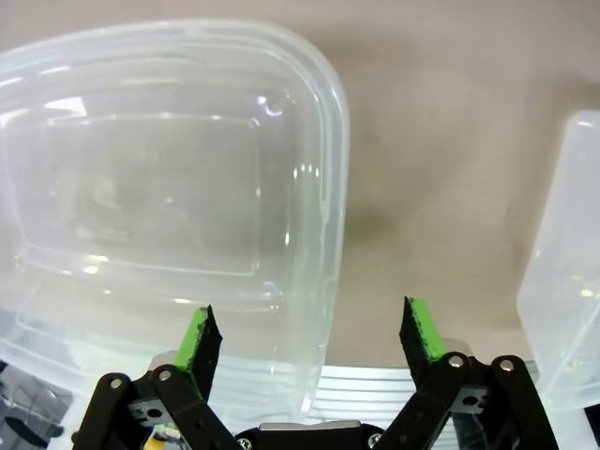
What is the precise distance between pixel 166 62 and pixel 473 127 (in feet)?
0.630

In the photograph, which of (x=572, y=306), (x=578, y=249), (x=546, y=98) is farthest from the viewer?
(x=572, y=306)

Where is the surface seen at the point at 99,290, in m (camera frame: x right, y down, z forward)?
(-0.178, 0.052, 0.263)

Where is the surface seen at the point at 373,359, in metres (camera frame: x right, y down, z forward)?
(0.062, 0.109, 0.273)

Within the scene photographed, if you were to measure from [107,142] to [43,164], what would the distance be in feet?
0.241

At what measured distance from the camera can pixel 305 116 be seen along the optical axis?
19.0 cm

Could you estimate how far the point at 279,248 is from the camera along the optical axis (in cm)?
23.0

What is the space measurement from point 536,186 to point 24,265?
0.452 metres

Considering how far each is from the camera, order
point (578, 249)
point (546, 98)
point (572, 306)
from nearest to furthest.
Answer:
point (546, 98) → point (578, 249) → point (572, 306)

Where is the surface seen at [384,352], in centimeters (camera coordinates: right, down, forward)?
(7.1, 10.2, 26.8)

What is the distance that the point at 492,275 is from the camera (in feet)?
0.746

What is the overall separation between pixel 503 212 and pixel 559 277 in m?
0.093

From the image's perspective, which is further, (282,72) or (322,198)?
(322,198)

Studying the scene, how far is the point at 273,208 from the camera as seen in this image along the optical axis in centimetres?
21.8

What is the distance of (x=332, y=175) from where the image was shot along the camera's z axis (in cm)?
20.4

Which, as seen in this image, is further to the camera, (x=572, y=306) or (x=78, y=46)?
(x=572, y=306)

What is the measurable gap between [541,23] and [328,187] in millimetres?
181

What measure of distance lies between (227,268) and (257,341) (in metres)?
0.073

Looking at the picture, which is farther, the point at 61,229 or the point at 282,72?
the point at 61,229

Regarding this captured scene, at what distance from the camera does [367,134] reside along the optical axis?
19.2 centimetres

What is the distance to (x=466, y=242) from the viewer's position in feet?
0.714

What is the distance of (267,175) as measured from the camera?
20.8cm

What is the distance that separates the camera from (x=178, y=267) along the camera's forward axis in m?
0.244
